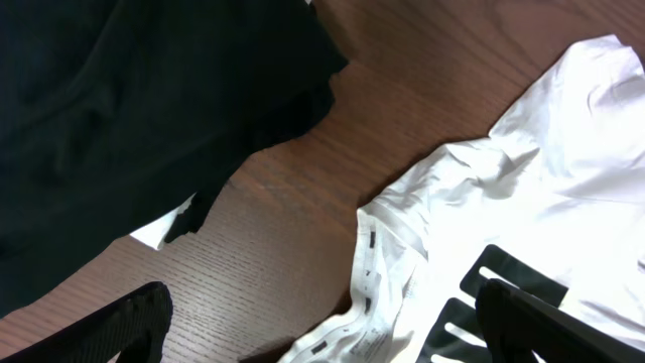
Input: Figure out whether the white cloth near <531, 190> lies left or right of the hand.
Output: Right, no doubt.
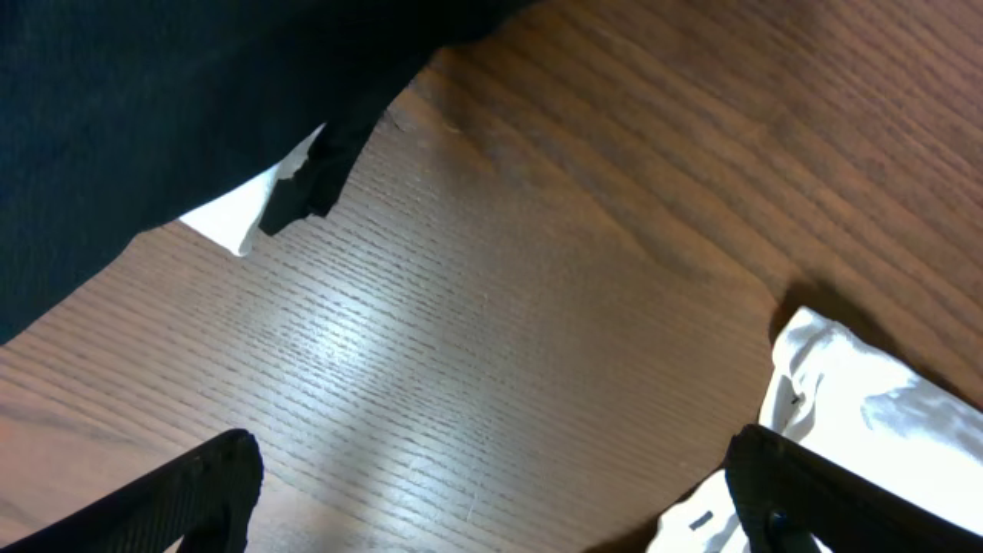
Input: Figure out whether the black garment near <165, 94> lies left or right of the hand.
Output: Left, no doubt.
